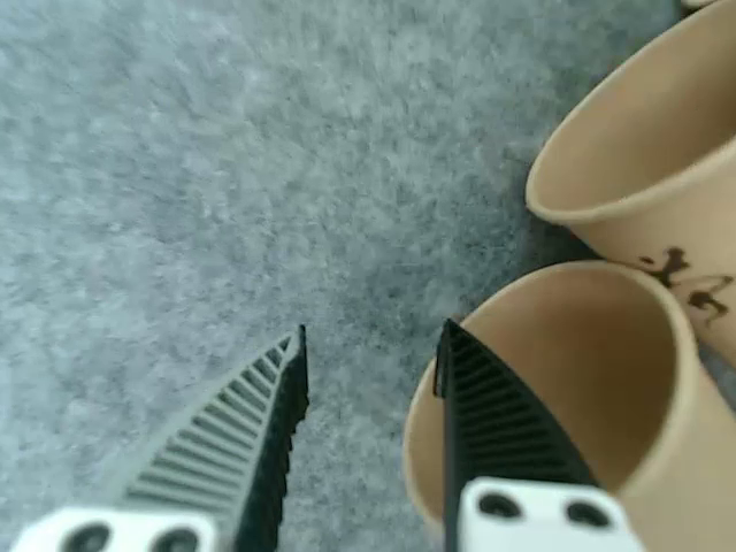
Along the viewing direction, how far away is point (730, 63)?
16.1 centimetres

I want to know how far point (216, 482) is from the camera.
8.5 centimetres

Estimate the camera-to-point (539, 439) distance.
9.3 centimetres

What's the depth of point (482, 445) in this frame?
9.2 centimetres

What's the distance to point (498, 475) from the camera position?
8.5 centimetres

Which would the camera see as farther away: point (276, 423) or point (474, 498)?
point (276, 423)

